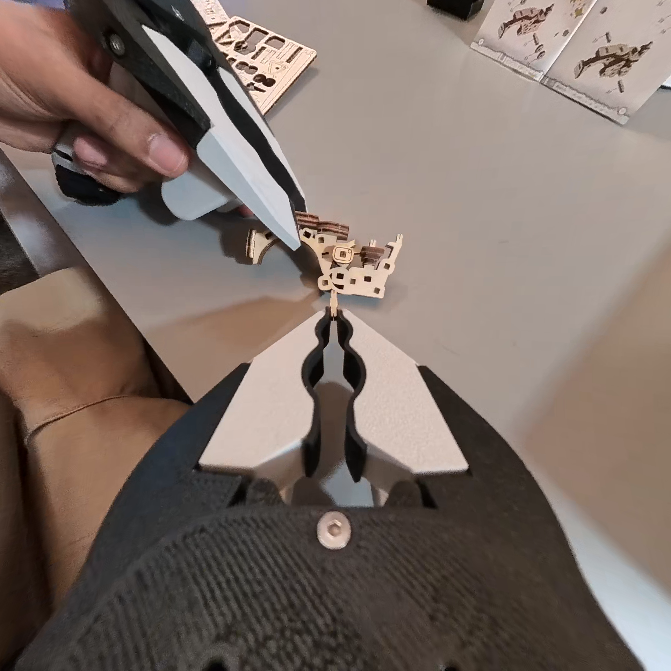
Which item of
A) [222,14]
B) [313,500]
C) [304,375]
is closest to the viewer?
[304,375]

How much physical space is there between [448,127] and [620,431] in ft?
0.856

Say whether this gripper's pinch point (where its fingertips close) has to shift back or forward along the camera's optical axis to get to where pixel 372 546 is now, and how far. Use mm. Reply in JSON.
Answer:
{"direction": "back", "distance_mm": 105}

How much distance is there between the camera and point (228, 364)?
0.513 feet

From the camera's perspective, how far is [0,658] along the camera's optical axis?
0.386 feet

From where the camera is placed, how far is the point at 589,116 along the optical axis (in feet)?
0.869

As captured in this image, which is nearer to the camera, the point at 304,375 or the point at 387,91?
the point at 304,375

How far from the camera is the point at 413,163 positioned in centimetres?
22.9

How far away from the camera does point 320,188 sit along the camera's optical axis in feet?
0.698

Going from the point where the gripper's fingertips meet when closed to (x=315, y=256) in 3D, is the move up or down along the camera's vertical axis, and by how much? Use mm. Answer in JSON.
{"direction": "up", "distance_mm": 38}

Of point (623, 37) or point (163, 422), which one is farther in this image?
point (623, 37)

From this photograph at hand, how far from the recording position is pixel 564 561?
0.049 meters

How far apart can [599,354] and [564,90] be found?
0.920 ft

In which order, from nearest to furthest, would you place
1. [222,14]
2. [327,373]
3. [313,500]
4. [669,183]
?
[313,500], [327,373], [669,183], [222,14]

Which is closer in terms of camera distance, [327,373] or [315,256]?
[327,373]

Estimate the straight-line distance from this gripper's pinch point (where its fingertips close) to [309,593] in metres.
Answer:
0.122

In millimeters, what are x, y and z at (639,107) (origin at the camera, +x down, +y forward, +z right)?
(-203, 251, 271)

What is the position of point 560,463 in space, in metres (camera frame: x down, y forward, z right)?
(0.066, 0.144, 0.115)

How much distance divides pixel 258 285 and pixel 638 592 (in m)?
0.239

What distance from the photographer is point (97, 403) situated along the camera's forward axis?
21.3cm

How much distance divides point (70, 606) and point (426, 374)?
3.55 inches

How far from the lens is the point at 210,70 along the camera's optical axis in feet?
0.510

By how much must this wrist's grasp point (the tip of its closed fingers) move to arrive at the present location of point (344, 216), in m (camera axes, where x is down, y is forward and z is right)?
(-0.072, 0.051, 0.007)

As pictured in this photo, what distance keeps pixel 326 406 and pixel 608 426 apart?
153 mm

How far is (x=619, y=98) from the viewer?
0.839ft

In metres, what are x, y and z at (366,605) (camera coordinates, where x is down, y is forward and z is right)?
(0.040, 0.042, 0.005)

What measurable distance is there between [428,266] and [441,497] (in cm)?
15.8
